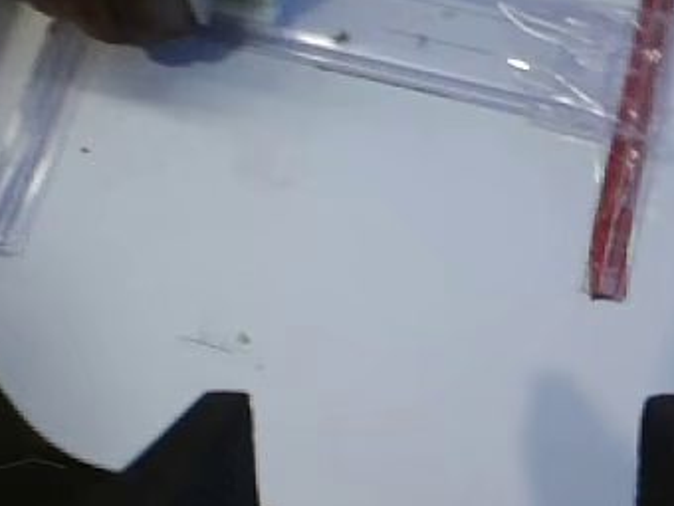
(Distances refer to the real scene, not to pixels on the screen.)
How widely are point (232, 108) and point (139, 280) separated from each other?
0.182 ft

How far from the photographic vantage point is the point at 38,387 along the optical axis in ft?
0.887

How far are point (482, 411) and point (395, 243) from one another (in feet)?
0.170

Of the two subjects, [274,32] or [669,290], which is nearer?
[669,290]

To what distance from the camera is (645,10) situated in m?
0.277

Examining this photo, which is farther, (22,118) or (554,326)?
(22,118)

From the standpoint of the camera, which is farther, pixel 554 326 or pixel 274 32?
pixel 274 32

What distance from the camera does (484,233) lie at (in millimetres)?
266

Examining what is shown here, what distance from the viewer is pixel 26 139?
28.9 cm

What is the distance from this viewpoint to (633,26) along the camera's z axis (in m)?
0.276

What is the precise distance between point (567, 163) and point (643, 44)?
0.044m

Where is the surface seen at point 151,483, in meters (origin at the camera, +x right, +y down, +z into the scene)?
(-0.017, 0.022, 0.097)

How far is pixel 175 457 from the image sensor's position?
4.01 inches

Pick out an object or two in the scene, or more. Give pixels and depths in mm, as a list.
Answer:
- red strip (653,12): 276 mm

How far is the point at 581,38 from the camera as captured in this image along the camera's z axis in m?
0.277

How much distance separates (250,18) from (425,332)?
0.104m

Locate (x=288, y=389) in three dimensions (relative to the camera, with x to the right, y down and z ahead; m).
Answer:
(-0.013, 0.036, 0.262)

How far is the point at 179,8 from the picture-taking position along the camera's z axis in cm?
26.1
